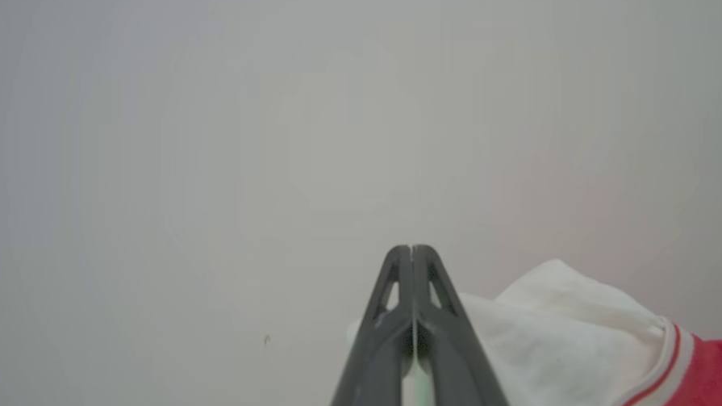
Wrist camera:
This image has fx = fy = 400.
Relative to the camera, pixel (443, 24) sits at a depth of 13.7in.
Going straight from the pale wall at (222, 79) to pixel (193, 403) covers 11.3in.
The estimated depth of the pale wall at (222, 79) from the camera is 14.0in.
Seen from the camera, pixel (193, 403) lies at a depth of 14.4in.
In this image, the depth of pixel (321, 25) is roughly 13.9in.
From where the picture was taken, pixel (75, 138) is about 14.2in away.
